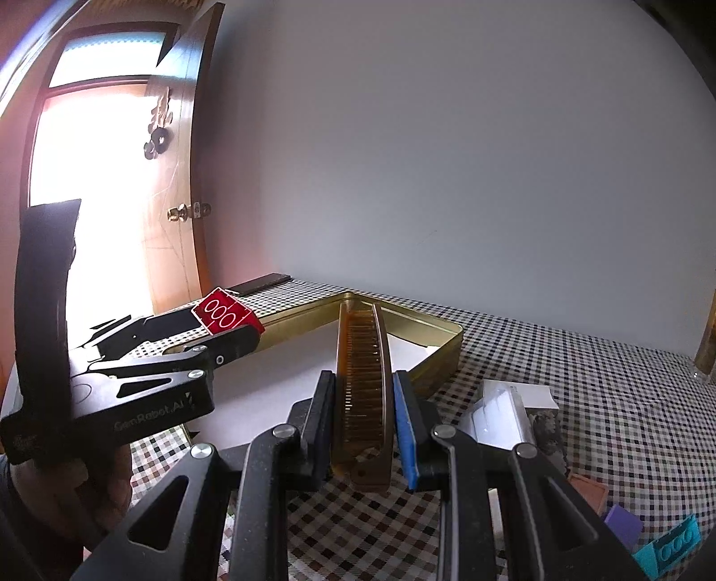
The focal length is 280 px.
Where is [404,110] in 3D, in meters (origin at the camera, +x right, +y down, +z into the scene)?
(0.083, -0.380, 0.427)

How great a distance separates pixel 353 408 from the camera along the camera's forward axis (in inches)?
4.09

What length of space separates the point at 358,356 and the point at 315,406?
3.8 centimetres

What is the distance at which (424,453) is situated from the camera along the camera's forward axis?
0.229ft

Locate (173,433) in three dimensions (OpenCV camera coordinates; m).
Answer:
(-0.176, 0.119, 0.193)

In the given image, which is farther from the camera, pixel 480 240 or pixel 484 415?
pixel 480 240

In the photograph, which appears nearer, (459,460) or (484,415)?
(459,460)

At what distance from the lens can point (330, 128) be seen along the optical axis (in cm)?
52.6

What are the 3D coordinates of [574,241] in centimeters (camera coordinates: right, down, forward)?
(35.1, -10.8, 34.3)

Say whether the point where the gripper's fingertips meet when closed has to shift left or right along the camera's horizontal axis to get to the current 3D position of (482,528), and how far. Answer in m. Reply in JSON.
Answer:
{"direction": "right", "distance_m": 0.024}

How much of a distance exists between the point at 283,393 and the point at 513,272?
406 mm

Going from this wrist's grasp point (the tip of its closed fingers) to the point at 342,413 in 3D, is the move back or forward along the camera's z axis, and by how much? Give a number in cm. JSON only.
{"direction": "back", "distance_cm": 2.7}

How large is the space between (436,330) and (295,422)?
260 mm

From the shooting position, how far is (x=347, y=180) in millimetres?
548

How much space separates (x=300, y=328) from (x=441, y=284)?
280 mm

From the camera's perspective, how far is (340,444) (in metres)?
0.094

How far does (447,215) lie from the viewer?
0.459 meters

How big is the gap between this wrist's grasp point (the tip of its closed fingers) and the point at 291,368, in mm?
191

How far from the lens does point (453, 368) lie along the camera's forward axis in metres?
0.294

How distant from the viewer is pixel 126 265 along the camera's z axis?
1.132 meters

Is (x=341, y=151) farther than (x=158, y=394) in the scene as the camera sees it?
Yes

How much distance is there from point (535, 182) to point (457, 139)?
0.511 feet

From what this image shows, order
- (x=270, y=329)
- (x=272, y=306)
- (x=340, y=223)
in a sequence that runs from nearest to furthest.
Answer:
(x=270, y=329), (x=272, y=306), (x=340, y=223)

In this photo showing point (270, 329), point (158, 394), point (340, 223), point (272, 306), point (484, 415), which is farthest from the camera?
point (340, 223)

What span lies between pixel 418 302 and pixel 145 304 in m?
1.603

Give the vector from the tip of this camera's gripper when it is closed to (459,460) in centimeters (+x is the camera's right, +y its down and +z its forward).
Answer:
(2.5, 0.5, -6.7)

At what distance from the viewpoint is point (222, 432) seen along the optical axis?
7.80 inches
